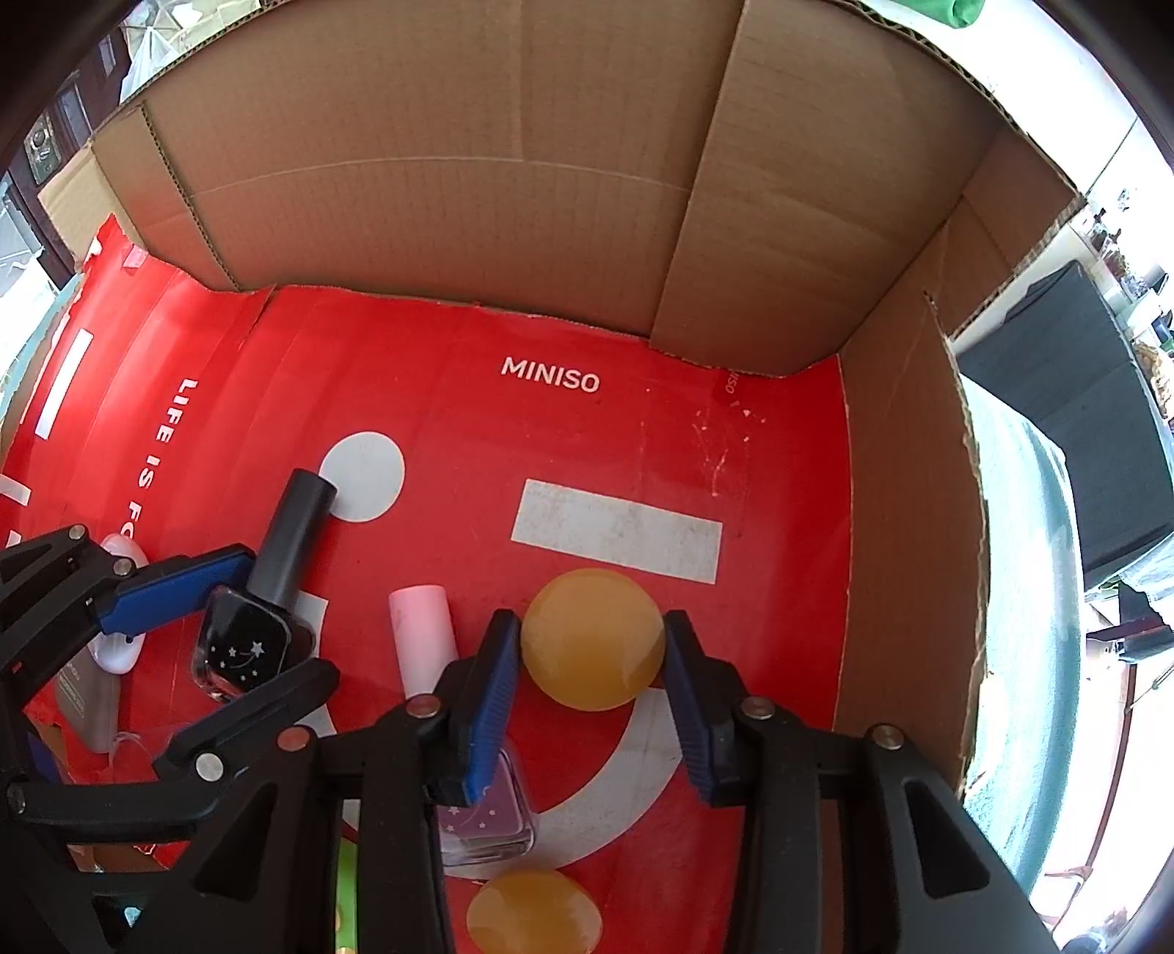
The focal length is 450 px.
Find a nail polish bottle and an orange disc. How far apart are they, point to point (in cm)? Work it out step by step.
Nail polish bottle: pixel (495, 829), depth ≈ 9.0 cm
Orange disc: pixel (593, 630), depth ≈ 11.2 cm
Offset in the image plane ≈ 5.5 cm
Depth offset = 11.2 - 9.0 = 2.2 cm
Total distance = √(offset in the image plane² + depth offset²) = √(5.5² + 2.2²) = 5.9 cm
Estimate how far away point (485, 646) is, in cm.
10.0
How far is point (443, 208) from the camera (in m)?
0.12
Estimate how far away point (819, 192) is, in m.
0.08
